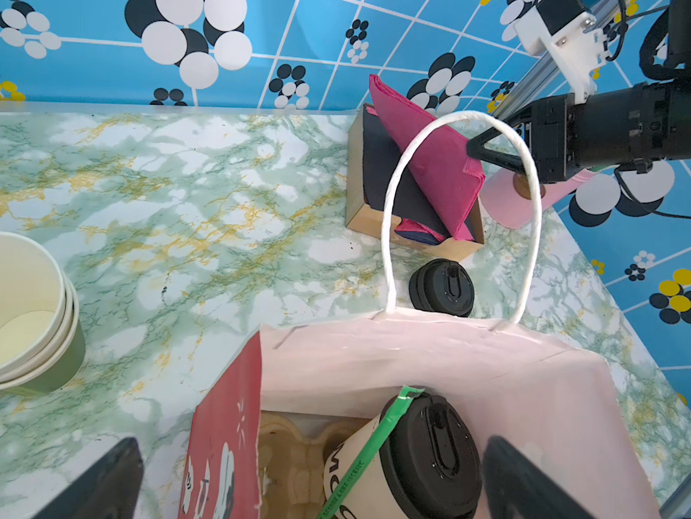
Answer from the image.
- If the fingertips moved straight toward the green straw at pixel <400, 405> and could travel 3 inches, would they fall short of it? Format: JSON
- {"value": true}
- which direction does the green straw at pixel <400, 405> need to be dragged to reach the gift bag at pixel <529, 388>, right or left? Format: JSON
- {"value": "right"}
